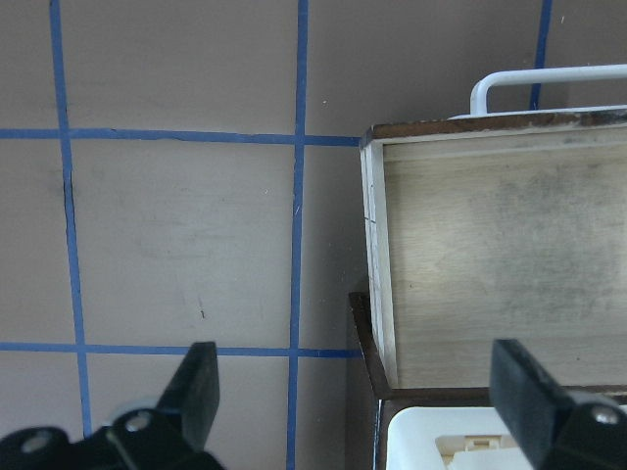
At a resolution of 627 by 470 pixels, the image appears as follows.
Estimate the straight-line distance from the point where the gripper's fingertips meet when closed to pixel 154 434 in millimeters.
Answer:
80

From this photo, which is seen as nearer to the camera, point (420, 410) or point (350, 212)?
point (420, 410)

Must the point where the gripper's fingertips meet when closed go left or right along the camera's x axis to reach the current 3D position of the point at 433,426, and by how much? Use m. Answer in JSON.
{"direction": "right", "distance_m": 0.057}

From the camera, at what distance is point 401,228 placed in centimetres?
37.4

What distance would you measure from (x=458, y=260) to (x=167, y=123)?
31.4 centimetres

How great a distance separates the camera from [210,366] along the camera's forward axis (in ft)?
0.44

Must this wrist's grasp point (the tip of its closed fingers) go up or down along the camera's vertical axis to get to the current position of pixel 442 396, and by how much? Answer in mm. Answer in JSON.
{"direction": "down", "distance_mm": 68}

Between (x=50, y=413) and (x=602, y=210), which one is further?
(x=50, y=413)

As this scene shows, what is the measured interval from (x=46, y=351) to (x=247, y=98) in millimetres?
359

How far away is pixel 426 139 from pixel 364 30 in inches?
7.62

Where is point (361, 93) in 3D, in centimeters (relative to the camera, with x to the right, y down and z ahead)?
(4.0, -14.2, 46.3)

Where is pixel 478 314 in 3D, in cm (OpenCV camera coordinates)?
(13.1, 6.7, 38.0)

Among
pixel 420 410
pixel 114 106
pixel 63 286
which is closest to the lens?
pixel 420 410

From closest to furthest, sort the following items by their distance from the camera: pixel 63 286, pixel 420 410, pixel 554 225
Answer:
pixel 420 410, pixel 554 225, pixel 63 286

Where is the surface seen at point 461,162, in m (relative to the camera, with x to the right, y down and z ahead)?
(0.114, -0.058, 0.371)

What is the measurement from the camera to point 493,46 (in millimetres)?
458

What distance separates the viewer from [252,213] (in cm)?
48.5

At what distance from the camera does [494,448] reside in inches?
10.76

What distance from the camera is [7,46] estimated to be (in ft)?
1.46

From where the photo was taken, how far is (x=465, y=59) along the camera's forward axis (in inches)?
18.09

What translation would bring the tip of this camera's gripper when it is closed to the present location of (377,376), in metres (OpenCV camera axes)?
(0.029, 0.063, 0.168)

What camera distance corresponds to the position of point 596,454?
0.08 metres

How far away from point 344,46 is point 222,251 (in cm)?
24.5

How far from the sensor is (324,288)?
504mm

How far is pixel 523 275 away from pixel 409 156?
0.14 metres

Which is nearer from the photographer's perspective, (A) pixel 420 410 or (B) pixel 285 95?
(A) pixel 420 410

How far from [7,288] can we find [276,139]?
335 millimetres
